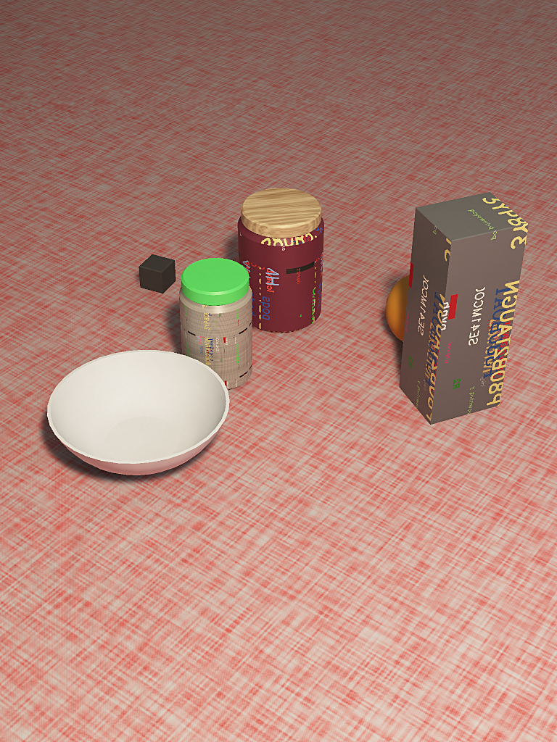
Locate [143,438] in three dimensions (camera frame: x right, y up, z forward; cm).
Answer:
(-12.2, -6.1, 102.7)

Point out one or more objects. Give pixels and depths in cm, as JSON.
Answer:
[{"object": "bowl", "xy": [138, 411], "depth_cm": 105.6}, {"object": "box", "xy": [460, 305], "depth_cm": 97.8}]

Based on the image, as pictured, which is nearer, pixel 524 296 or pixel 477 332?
pixel 477 332

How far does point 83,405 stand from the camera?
1.04m

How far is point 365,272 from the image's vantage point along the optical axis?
4.138 feet

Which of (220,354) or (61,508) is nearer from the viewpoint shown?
(61,508)

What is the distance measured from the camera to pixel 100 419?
1041mm

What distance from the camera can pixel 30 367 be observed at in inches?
43.97

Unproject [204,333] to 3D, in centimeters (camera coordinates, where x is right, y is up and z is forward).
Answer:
(-6.8, 3.4, 104.2)

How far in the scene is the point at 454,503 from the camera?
3.177 ft

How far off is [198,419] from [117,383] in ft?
0.29

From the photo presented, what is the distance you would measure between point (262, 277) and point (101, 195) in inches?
14.32

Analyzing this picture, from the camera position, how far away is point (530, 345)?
45.43 inches

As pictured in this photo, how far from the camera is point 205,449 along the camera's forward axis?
3.352 feet

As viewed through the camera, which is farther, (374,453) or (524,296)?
(524,296)

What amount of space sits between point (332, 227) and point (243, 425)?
0.38 metres

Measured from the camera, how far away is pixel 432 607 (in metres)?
0.88

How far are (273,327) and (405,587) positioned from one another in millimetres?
356
